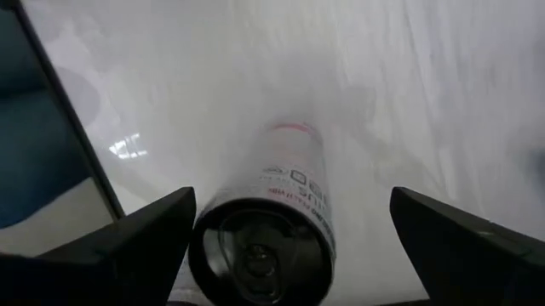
Looking at the image, is the can at pixel (x=261, y=246) situated on the gripper's left or right? -> Left
Give me the depth of the can at pixel (x=261, y=246). -> 3.9 inches
